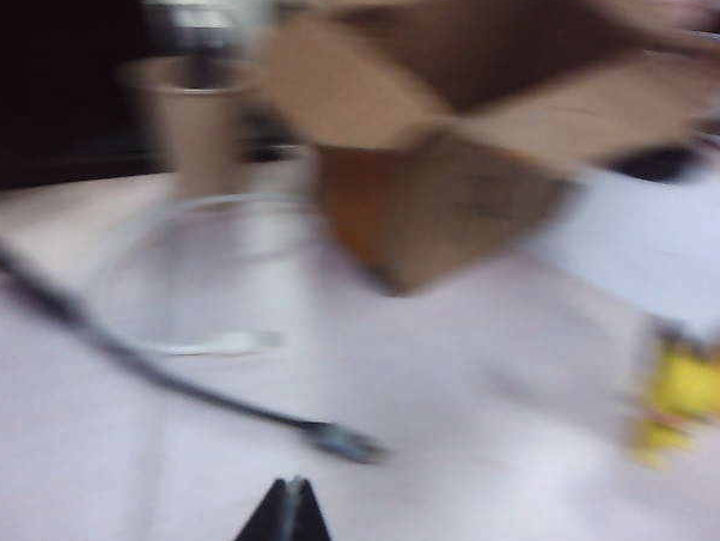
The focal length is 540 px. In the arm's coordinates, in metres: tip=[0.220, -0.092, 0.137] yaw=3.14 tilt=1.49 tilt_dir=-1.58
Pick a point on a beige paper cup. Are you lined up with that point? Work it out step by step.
Beige paper cup: pixel (195, 125)
Going straight down, the gripper lands: below the picture
Offset right in the picture ~ -0.089 m
Offset up in the picture ~ 0.289 m
Picture right, in the arm's axes = (cos(yaw), sin(yaw)) = (cos(3.14), sin(3.14)) = (-1.000, 0.002)
Picture up, in the arm's axes = (-sin(yaw), cos(yaw)) = (-0.002, -1.000)
Move = offset right * picture right + offset up * picture up = -0.089 * (-1.000, 0.002) + 0.289 * (-0.002, -1.000) = (0.088, -0.289) m
Target = tip + move = (0.220, -0.092) + (0.088, -0.289) = (0.308, -0.381) m
Length of the move = sqrt(0.088**2 + (-0.289)**2) = 0.302 m
Lined up (within 0.02 m)? 0.302 >= 0.02, so no
